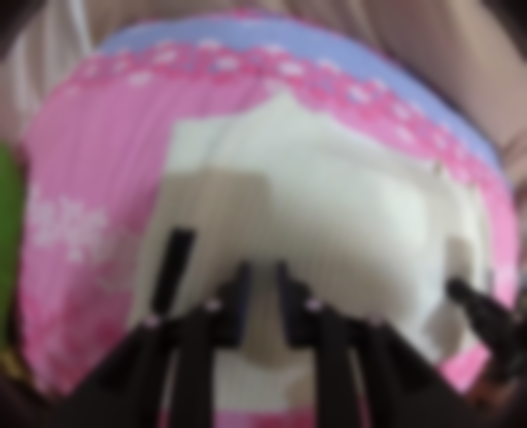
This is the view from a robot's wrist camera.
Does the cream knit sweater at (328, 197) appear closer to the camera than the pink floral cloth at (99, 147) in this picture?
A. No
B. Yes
B. Yes

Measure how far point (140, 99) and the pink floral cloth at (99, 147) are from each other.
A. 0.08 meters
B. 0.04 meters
A. 0.08 meters

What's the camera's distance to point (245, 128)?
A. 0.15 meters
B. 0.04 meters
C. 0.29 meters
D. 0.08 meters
A. 0.15 meters

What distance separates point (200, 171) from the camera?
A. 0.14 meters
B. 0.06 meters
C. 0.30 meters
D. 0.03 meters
A. 0.14 meters

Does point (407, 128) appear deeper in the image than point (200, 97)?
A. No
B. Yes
B. Yes

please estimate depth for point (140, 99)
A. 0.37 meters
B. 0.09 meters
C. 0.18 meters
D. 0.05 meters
C. 0.18 meters

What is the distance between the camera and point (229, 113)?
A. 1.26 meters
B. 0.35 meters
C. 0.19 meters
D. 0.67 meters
C. 0.19 meters

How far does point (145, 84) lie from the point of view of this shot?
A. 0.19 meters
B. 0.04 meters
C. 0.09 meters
A. 0.19 meters

